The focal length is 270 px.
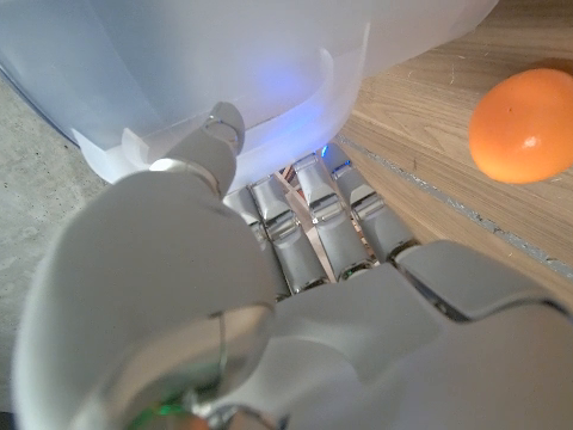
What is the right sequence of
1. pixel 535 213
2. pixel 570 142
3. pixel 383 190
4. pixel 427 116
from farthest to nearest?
1. pixel 383 190
2. pixel 427 116
3. pixel 535 213
4. pixel 570 142

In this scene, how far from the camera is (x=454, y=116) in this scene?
0.942ft

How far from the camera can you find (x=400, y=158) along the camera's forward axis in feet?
1.386

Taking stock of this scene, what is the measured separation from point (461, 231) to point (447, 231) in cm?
3.1

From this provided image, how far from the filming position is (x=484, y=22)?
213 mm

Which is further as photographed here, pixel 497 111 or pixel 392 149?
pixel 392 149

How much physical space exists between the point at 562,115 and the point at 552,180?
10.2 centimetres

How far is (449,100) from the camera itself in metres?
0.282

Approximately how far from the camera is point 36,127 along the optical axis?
82.3 cm

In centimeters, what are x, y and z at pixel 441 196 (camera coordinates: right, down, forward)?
(23.3, -2.5, 38.3)

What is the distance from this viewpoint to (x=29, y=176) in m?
0.868

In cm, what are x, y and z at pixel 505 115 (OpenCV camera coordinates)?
(15.4, -6.4, 17.6)

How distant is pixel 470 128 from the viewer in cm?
20.4

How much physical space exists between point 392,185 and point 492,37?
0.984 feet

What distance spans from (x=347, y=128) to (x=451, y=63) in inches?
11.04

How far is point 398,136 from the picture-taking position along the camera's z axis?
396mm

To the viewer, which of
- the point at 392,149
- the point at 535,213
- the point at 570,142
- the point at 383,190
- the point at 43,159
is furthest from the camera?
the point at 43,159

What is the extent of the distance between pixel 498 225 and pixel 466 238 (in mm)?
73

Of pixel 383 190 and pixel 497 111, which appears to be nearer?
pixel 497 111

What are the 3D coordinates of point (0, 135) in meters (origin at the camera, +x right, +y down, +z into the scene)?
(-0.767, -0.196, 0.797)

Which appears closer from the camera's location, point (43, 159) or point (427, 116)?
point (427, 116)

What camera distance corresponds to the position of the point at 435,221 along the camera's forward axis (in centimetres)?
43.4

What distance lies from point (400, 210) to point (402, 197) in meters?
0.045
